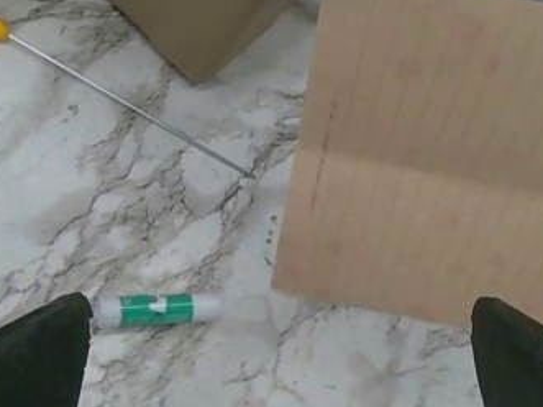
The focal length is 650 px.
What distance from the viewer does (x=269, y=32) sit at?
0.579m

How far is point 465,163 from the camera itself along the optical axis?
20.9 cm

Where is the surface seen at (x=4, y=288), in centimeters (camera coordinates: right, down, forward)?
(-16.4, 5.2, 40.3)

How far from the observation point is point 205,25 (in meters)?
0.451

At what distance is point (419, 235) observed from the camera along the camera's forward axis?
0.224 metres

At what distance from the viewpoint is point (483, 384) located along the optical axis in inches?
5.39

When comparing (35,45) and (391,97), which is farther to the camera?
(35,45)

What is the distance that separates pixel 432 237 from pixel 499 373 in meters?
0.101

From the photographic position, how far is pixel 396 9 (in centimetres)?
19.1

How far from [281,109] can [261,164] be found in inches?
2.35

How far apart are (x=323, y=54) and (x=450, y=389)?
1.295 ft

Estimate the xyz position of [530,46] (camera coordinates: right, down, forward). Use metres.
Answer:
(0.078, -0.047, 0.189)

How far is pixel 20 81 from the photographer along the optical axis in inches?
18.08

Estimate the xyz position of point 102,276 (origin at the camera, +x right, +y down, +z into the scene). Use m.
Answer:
(-0.111, 0.049, 0.431)

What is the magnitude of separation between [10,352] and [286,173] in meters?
0.423

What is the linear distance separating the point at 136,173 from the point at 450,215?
0.979ft

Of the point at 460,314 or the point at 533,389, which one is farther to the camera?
the point at 460,314

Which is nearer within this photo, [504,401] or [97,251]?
[504,401]

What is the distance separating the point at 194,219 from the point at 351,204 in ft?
0.882

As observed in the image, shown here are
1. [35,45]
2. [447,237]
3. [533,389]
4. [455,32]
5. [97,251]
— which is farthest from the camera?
[35,45]

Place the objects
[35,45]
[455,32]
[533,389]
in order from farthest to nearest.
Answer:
1. [35,45]
2. [455,32]
3. [533,389]

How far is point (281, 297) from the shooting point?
1.580 feet

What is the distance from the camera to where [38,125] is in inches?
17.82
